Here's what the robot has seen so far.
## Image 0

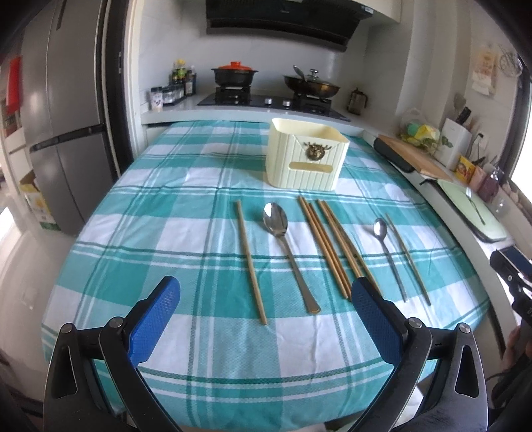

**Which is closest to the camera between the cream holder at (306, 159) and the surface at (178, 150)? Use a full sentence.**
For the cream holder at (306, 159) versus the surface at (178, 150), closer to the camera is the cream holder at (306, 159).

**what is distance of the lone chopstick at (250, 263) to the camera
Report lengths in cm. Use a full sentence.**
The picture puts the lone chopstick at (250, 263) at a depth of 28.3 cm.

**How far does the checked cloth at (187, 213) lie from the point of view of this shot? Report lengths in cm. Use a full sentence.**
The checked cloth at (187, 213) sits 35.1 cm from the camera.

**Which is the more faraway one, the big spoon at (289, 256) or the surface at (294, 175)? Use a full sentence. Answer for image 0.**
When the big spoon at (289, 256) and the surface at (294, 175) are compared by camera distance, the farther is the surface at (294, 175).

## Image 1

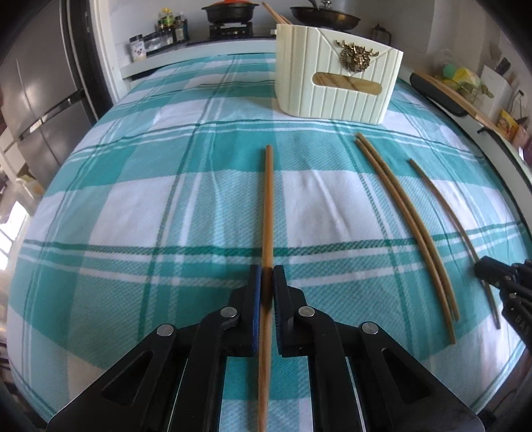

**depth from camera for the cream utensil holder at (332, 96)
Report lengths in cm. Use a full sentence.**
The scene depth at the cream utensil holder at (332, 96) is 21.4 cm.

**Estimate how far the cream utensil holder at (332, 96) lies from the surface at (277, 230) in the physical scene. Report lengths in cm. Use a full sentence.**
The real-world distance between the surface at (277, 230) and the cream utensil holder at (332, 96) is approximately 19.1 cm.

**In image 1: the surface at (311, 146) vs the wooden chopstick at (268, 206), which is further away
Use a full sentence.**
Comparing the wooden chopstick at (268, 206) and the surface at (311, 146), the more distant object is the surface at (311, 146).

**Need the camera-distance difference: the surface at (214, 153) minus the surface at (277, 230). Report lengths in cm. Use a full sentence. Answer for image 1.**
Along the viewing axis, the surface at (214, 153) lies beyond the surface at (277, 230) by 5.0 cm.

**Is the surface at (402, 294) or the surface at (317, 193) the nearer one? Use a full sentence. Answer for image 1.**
Between the surface at (402, 294) and the surface at (317, 193), the one closer to the camera is the surface at (402, 294).

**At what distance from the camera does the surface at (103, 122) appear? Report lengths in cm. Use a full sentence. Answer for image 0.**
Relative to the camera, the surface at (103, 122) sits at a depth of 62.9 cm.

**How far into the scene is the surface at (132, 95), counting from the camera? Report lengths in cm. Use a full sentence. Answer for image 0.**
The depth of the surface at (132, 95) is 59.5 cm.

